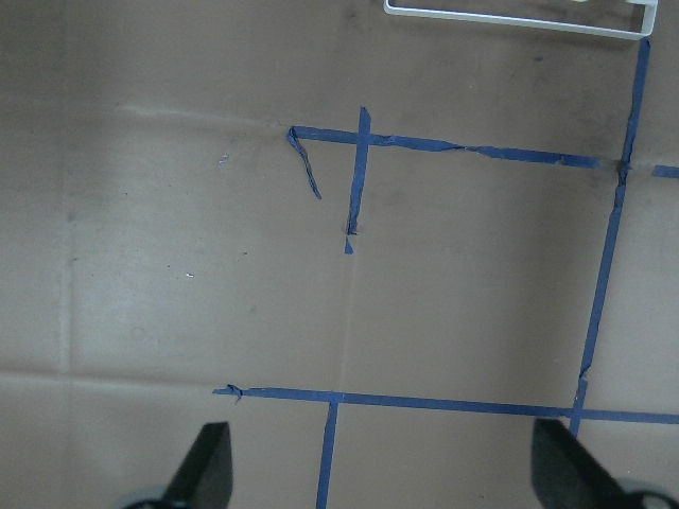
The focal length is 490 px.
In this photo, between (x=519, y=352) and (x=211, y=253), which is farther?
(x=519, y=352)

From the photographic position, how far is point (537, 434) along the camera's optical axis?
0.141 m

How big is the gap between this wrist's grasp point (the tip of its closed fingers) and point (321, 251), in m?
0.291

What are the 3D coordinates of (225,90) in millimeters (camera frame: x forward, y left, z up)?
(416, 98, 138)

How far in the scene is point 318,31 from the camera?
41.2 cm

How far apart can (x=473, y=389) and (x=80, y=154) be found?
41.4 cm

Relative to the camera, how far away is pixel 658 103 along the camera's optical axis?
0.437 meters

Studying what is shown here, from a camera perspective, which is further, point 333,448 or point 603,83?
point 333,448

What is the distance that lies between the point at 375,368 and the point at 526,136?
25.2 cm

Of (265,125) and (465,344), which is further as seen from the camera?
(465,344)

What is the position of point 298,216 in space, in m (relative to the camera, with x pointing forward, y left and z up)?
(0.437, 0.038, 0.033)

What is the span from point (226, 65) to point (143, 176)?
11.8 cm

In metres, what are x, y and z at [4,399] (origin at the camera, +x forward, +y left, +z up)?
(0.452, 0.311, -0.134)

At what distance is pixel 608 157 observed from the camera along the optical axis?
0.443 meters

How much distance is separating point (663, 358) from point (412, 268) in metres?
0.267

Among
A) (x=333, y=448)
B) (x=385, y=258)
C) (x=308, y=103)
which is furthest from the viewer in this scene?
(x=333, y=448)

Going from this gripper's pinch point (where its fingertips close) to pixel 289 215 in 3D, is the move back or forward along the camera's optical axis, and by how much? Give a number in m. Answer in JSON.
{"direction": "forward", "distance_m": 0.277}

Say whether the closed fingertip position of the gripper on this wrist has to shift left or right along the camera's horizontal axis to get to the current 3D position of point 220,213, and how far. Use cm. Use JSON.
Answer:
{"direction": "left", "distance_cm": 11.8}

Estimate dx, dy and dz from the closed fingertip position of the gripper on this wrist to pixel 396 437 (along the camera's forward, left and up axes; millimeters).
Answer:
(319, -41, -120)

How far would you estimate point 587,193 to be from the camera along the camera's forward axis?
44.8cm

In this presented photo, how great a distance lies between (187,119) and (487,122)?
259 millimetres

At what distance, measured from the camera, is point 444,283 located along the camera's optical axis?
0.455 m

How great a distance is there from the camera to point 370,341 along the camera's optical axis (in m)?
0.461

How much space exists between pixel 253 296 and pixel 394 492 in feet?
0.794

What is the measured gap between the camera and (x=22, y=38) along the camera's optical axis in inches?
15.73

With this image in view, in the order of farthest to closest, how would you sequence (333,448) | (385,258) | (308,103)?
(333,448) > (385,258) > (308,103)

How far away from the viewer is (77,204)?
42.5 centimetres
